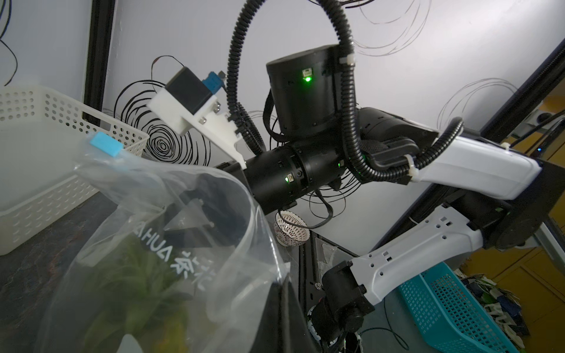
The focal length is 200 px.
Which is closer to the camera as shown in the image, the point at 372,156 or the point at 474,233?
the point at 372,156

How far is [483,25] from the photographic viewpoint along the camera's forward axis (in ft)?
1.472

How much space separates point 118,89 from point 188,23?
28.3 centimetres

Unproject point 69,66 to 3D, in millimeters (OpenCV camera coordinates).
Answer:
(-536, -266, 499)

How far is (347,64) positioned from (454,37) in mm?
514

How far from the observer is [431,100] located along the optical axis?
20.29 inches

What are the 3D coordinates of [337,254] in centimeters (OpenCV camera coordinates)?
(18.9, 23.6, 65.8)

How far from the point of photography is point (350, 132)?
180 mm

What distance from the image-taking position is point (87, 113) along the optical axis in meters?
0.503

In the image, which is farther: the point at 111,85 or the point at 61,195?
the point at 111,85

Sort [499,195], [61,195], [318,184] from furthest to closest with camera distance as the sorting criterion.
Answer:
[61,195], [499,195], [318,184]

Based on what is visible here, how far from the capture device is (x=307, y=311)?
1.425 feet

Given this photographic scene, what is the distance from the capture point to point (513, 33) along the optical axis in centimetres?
45.0

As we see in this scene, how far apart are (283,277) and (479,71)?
0.686 meters

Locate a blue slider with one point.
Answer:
(105, 146)

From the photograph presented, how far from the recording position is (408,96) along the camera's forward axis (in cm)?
51.5

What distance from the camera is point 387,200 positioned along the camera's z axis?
0.635 metres

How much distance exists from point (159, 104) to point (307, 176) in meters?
0.141
